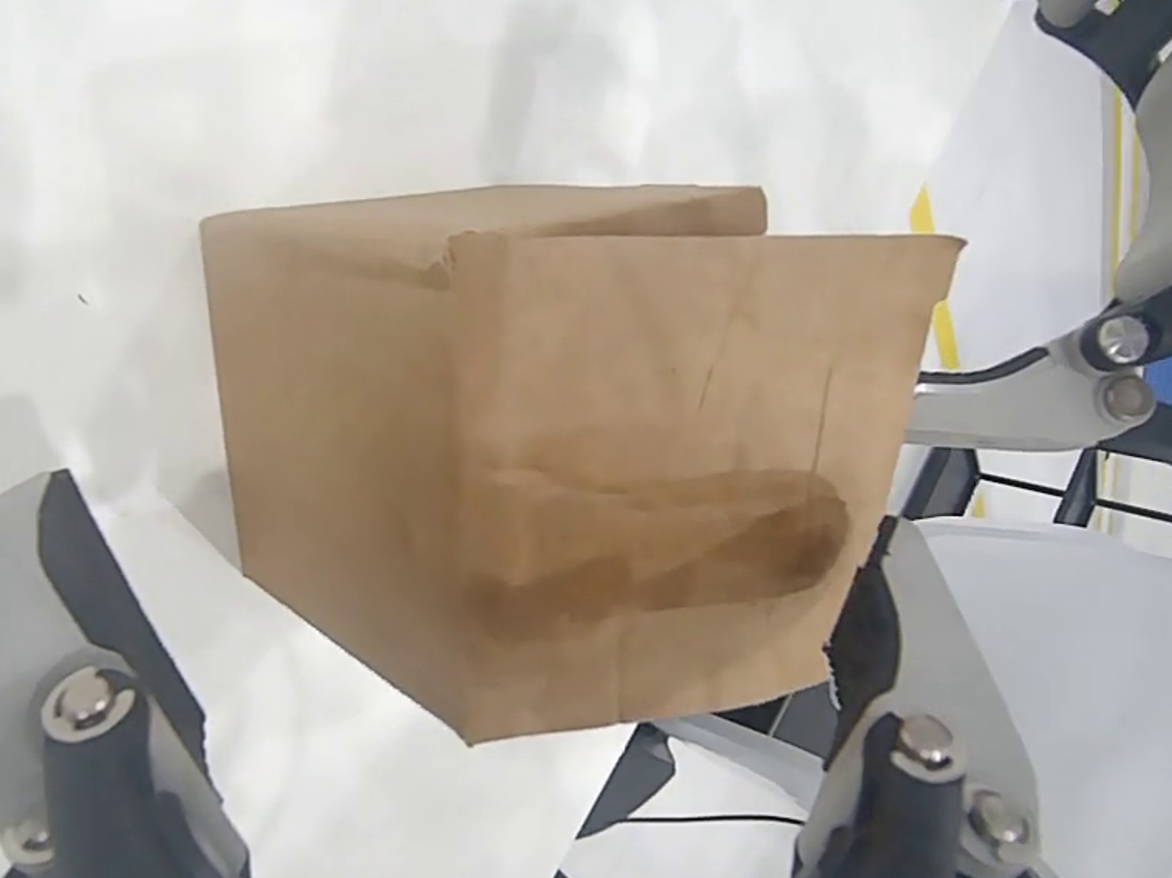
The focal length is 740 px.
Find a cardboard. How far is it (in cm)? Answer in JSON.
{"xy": [572, 458], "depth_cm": 10.3}
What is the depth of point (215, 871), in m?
0.069
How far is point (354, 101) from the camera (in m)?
0.160
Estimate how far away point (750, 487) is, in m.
0.113
